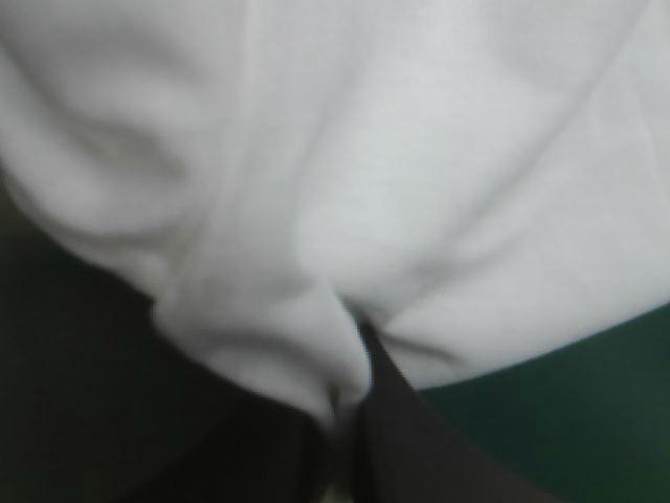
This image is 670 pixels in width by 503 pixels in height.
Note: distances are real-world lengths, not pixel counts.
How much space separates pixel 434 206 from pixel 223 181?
0.04 meters

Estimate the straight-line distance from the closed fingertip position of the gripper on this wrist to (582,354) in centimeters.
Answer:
6.1

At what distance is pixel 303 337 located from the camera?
93mm

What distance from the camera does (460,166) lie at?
0.333 ft

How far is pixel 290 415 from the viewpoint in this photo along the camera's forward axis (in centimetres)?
7.9

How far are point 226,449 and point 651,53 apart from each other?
0.11m

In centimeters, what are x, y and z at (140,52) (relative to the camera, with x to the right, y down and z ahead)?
(-3.1, -2.8, 8.6)

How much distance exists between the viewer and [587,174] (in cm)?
11.5

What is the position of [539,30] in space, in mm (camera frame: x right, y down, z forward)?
(40, -37, 99)

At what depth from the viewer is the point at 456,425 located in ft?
0.42

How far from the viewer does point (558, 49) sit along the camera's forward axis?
0.10 m

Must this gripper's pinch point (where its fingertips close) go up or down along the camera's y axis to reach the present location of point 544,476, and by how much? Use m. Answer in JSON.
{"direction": "down", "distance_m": 0.034}

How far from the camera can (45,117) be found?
0.292 feet

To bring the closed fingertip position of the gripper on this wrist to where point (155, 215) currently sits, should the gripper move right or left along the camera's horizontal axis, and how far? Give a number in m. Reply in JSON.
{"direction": "left", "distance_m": 0.033}

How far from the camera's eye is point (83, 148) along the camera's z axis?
0.09 metres

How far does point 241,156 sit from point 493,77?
0.168ft

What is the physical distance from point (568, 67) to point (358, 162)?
4.6cm

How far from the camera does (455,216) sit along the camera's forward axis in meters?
0.10

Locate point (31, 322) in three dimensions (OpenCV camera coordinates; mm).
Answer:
(-57, 18, 99)

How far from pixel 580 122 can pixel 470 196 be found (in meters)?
0.03

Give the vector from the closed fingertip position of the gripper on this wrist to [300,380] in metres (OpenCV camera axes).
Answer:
(-0.007, -0.004, -0.029)
